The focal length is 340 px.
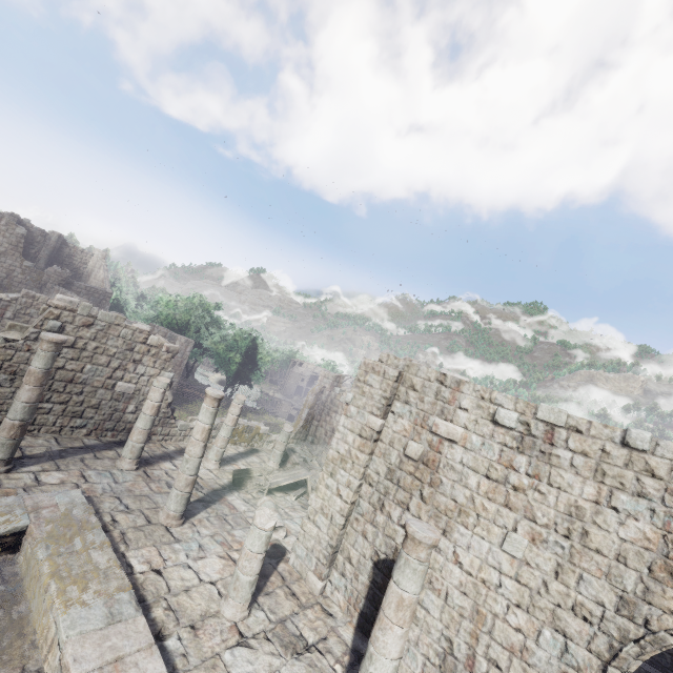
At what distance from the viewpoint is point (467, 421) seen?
841cm

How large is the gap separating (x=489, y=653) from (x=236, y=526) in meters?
7.55

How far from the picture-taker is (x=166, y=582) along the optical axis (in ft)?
25.1

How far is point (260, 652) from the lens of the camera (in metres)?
6.85

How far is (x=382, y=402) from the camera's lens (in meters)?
9.45

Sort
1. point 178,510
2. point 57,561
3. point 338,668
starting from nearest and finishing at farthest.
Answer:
point 57,561 → point 338,668 → point 178,510

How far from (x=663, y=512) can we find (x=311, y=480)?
14517 mm

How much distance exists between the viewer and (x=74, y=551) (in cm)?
714

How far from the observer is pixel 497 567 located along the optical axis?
7215 mm

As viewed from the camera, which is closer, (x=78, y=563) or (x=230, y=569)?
(x=78, y=563)

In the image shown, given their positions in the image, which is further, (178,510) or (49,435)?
(49,435)

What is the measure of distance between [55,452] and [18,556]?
183 inches

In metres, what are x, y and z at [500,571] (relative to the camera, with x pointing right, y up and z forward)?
(3.49, -5.01, 7.18)

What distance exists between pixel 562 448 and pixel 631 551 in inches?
76.4

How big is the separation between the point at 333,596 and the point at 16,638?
22.0 feet

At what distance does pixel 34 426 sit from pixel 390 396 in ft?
40.9

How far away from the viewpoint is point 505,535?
23.9ft

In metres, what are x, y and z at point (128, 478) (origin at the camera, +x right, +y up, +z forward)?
(-6.98, -4.79, 11.31)

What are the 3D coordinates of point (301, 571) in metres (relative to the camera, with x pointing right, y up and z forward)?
(-1.01, -6.74, 9.65)

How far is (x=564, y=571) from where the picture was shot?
21.7 feet

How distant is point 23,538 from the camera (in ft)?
24.7

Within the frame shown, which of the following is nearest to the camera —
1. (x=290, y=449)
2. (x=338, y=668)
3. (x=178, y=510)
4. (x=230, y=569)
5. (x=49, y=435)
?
(x=338, y=668)
